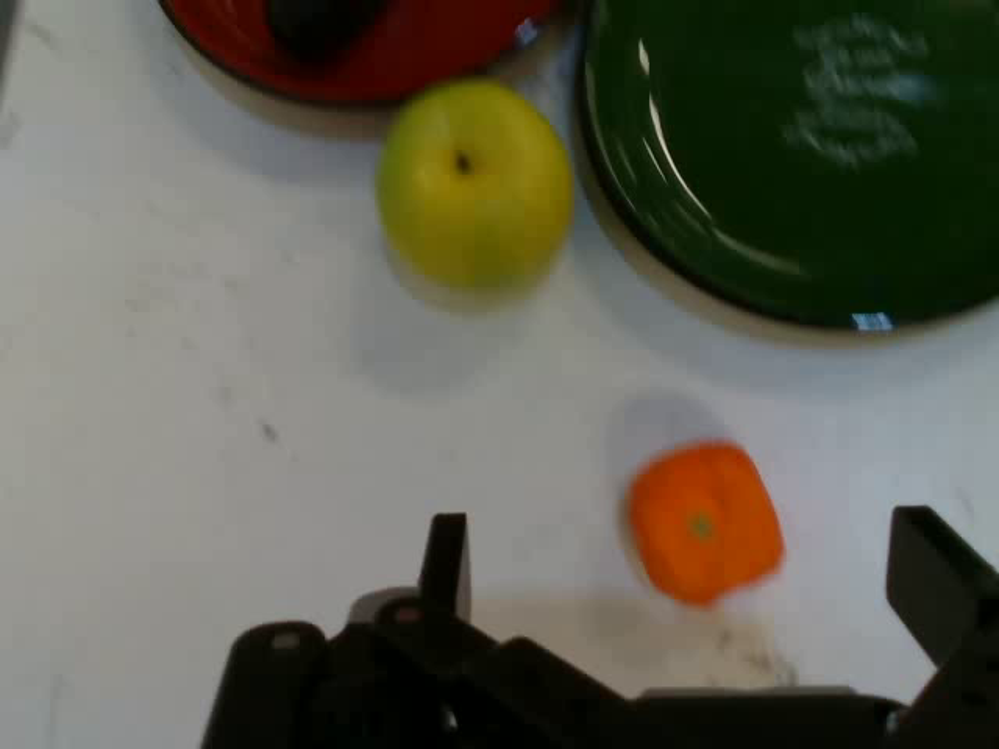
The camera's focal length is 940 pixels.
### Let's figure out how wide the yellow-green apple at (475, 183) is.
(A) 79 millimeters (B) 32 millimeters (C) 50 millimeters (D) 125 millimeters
(A)

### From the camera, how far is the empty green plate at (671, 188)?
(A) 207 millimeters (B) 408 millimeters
(B)

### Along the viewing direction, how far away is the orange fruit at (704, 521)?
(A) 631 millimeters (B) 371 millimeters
(B)

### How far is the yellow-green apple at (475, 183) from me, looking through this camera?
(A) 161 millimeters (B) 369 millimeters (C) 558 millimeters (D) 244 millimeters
(B)

